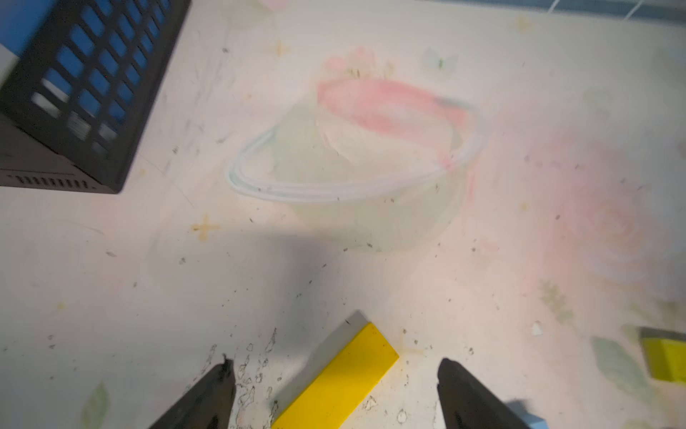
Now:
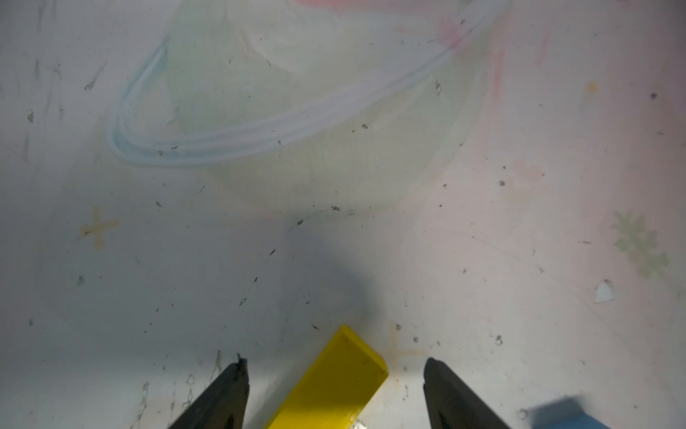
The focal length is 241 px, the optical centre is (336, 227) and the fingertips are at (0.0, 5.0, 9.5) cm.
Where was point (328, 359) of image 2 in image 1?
[357, 342]
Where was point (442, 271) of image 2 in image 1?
[435, 297]
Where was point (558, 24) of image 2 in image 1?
[505, 169]
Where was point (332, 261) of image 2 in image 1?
[363, 278]
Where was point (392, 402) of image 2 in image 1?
[397, 386]
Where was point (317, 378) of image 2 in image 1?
[347, 355]
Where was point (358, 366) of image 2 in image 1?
[377, 350]
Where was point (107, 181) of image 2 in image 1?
[219, 199]
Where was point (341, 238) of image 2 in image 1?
[371, 264]
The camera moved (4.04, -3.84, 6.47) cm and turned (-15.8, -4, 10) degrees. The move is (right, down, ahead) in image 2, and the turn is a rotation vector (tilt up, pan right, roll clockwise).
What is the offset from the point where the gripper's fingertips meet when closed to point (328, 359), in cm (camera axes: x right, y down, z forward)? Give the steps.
In image 1: (357, 342)
Lens distortion: small
Corrected for the turn = (357, 342) rotated by (15.8, 4, -10) degrees = (384, 263)
Disparity in y = 263 - 359 = -96 px
Pixels from centre = 263 - 227 = 36 px
Depth = (focal length × move down - pixels from centre × move ahead) / disparity = (241 × (-3.84) - 36 × 6.47) / (-96) = (-925.44 - 232.92) / (-96) = -1158.36 / (-96) = 12.1 cm
Right of the camera ≈ -0.4 cm
Down from the camera ≈ 6.2 cm
Offset = (right, down, depth) - fingertips = (-0.4, 6.2, 12.1) - (0.0, 5.0, 9.5) = (-0.4, 1.2, 2.6) cm
Between the fingers? no
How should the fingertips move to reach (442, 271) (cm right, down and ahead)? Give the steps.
In image 1: (435, 297)
Lens distortion: small
Corrected for the turn = (435, 297) rotated by (15.8, 4, -10) degrees = (457, 211)
Disparity in y = 211 - 271 = -60 px
Pixels from centre = 211 - 227 = -16 px
Depth = (focal length × move down - pixels from centre × move ahead) / disparity = (241 × (-3.84) - (-16) × 6.47) / (-60) = (-925.44 - (-103.52)) / (-60) = -821.92 / (-60) = 13.7 cm
Right of the camera ≈ 6.1 cm
Down from the camera ≈ 2.3 cm
Offset = (right, down, depth) - fingertips = (6.1, 2.3, 13.7) - (0.0, 5.0, 9.5) = (6.1, -2.7, 4.2) cm
Between the fingers? no
